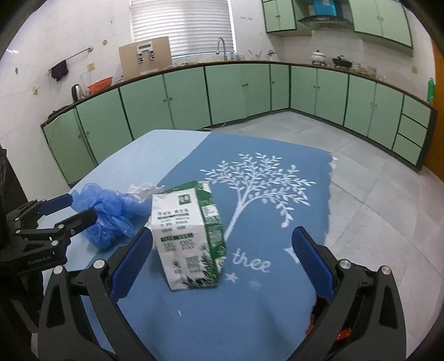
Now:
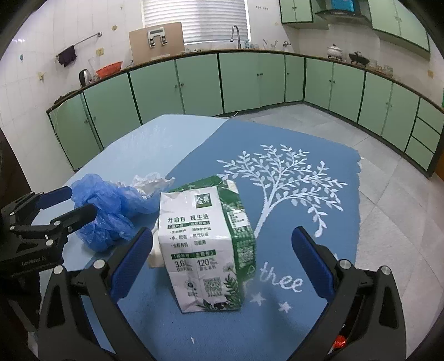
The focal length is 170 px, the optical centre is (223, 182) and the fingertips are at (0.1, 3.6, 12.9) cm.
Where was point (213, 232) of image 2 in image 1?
[191, 220]
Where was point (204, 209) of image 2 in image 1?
[185, 205]
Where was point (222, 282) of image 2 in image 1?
[200, 259]
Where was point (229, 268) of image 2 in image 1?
[204, 248]
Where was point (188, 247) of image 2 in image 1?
[173, 231]
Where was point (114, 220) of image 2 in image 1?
[117, 221]
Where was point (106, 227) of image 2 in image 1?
[111, 227]
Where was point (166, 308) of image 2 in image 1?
[157, 286]
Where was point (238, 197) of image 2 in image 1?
[211, 195]
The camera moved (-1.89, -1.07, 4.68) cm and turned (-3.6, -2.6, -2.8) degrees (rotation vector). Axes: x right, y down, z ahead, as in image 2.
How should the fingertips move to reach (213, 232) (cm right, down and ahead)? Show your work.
Same point in image 1: (191, 220)
Lens distortion: small
With the camera's turn undone = (191, 220) rotated by (3.6, 2.6, 2.8) degrees = (198, 207)
Parallax in y = 207 - 232 = -25 px
Pixels from centre = 207 - 182 = 25 px
Depth = (focal length * move down - pixels from centre * move ahead) / parallax = (170 * (-1.07) - 25 * 4.68) / (-25) = (-181.9 - 117) / (-25) = -298.9 / (-25) = 12.0 cm
Right of the camera = (x - centre x) * depth / focal length = (213 - 223) * 12.0 / 170 = -0.7 cm
Down from the camera = (y - centre y) * depth / focal length = (232 - 182) * 12.0 / 170 = 3.5 cm
Offset = (right, down, depth) - fingertips = (-0.7, 3.5, 12.0) - (0.1, 3.6, 12.9) = (-0.8, -0.1, -0.9) cm
Between the fingers? yes
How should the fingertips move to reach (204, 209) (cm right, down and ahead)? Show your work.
Same point in image 1: (185, 205)
Lens distortion: small
With the camera's turn undone = (185, 205) rotated by (3.6, 2.6, 2.8) degrees = (192, 192)
Parallax in y = 192 - 209 = -17 px
Pixels from centre = 192 - 182 = 10 px
Depth = (focal length * move down - pixels from centre * move ahead) / parallax = (170 * (-1.07) - 10 * 4.68) / (-17) = (-181.9 - 46.8) / (-17) = -228.7 / (-17) = 13.5 cm
Right of the camera = (x - centre x) * depth / focal length = (204 - 223) * 13.5 / 170 = -1.5 cm
Down from the camera = (y - centre y) * depth / focal length = (209 - 182) * 13.5 / 170 = 2.1 cm
Offset = (right, down, depth) - fingertips = (-1.5, 2.1, 13.5) - (0.1, 3.6, 12.9) = (-1.6, -1.5, 0.6) cm
Between the fingers? maybe
